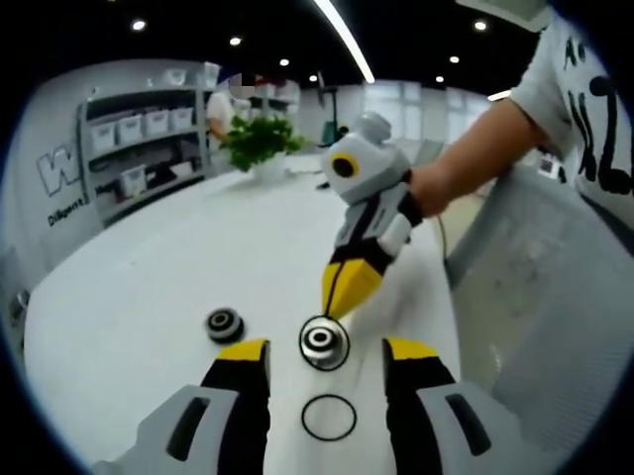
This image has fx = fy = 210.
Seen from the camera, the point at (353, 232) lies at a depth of 19.8 cm.
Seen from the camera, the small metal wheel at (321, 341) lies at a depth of 17.4 cm.
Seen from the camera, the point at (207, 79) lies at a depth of 173.2 cm.
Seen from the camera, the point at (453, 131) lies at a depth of 388.4 cm.
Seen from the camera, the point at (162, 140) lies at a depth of 178.2 cm.
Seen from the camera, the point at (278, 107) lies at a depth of 359.5 cm.
